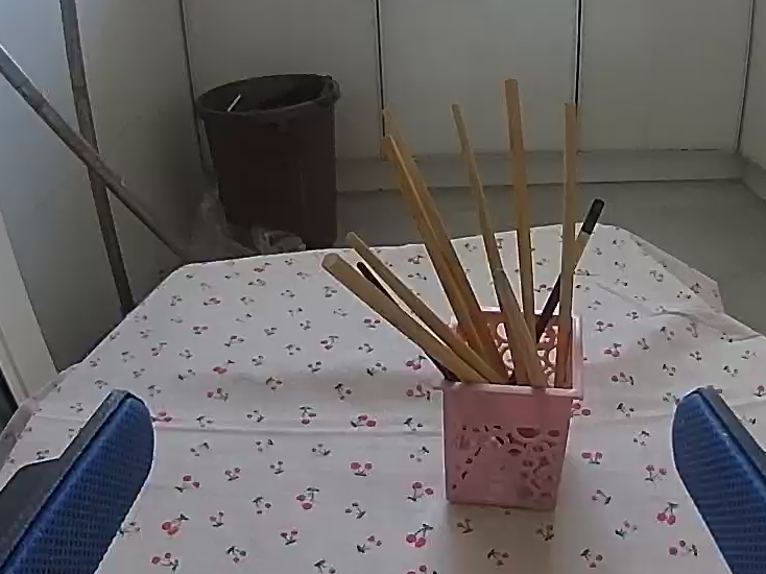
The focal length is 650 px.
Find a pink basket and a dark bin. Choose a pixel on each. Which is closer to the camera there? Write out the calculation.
Pink basket: at (506, 434), depth ≈ 33.3 cm
Dark bin: at (268, 128), depth ≈ 102.1 cm
Compare the depths: 33.3 < 102.1
Closer: pink basket
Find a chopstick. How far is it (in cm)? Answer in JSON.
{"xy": [523, 364], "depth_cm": 35.6}
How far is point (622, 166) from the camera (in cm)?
138.7
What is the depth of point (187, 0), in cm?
119.2
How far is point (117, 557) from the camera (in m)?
0.323
